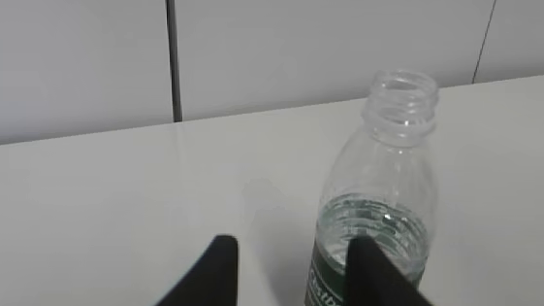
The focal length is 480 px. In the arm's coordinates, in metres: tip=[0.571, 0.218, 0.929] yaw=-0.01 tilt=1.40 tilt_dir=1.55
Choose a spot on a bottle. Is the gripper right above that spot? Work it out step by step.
Bottle: pixel (379, 206)
Where the gripper would land: below the picture
Gap right in the picture ≈ 0.043 m
Gap up in the picture ≈ 0.088 m
Picture right, in the arm's axes = (cos(yaw), sin(yaw)) = (cos(-0.01), sin(-0.01)) = (1.000, -0.010)
Picture up, in the arm's axes = (-sin(yaw), cos(yaw)) = (0.010, 1.000)
Move = gap right × picture right + gap up × picture up = 0.043 × (1.000, -0.010) + 0.088 × (0.010, 1.000) = (0.044, 0.088) m
New position = tip + move = (0.571, 0.218) + (0.044, 0.088) = (0.615, 0.306) m
Length of the move = √(0.044² + 0.088²) = 0.098 m
Lined up (within 0.02 m)? 0.098 ≥ 0.02, so no
